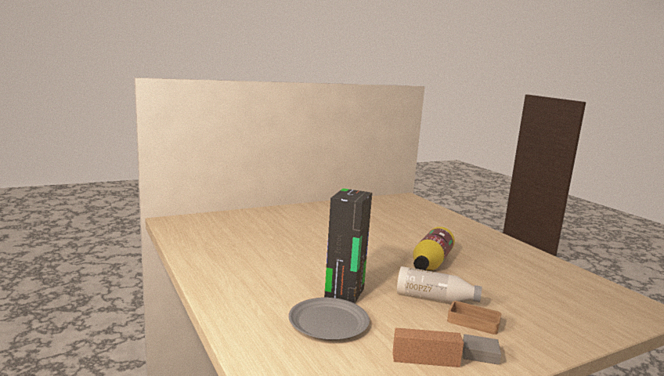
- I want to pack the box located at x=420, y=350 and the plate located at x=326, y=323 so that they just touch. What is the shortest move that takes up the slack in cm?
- approximately 5.8 cm
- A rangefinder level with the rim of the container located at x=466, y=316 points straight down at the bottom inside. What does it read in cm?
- approximately 1.7 cm
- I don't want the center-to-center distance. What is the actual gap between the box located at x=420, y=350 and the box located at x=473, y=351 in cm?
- approximately 1.0 cm
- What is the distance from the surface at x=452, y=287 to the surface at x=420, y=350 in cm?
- approximately 20.7 cm
